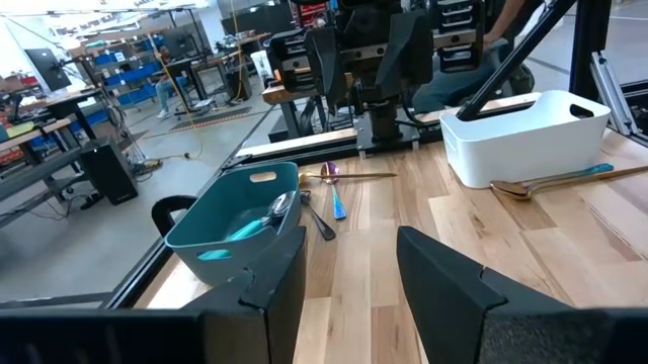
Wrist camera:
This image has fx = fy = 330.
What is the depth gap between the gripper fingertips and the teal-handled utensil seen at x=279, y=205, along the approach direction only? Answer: 14.5 inches more.
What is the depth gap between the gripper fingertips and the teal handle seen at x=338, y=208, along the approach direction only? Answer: 15.2 inches more.
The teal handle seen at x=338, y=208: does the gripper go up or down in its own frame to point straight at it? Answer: Move down.
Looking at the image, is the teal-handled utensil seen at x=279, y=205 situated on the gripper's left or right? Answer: Left, no doubt.
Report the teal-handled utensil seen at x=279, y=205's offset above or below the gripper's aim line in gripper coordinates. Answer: The gripper should go 5.8 inches down.
